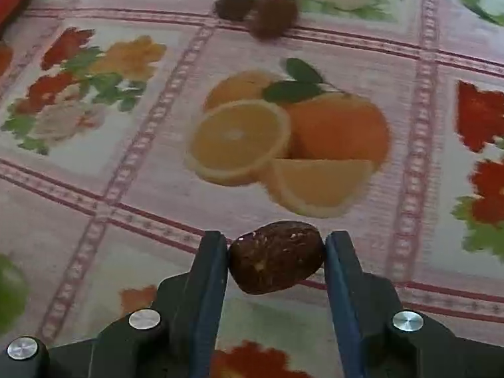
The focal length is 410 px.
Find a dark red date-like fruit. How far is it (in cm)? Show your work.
Position in the image: (275, 257)
Opposite edges: (266, 224), (287, 288)
Size in pixels = sqrt((287 - 266)**2 + (288 - 224)**2) = 67 px
Real size ~ 2.0 cm
Depth = focal length * real size / size in pixels = 410 * 2.0 / 67 = 12.2 cm
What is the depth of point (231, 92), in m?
0.195
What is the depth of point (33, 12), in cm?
26.7
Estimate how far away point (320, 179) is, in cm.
16.4
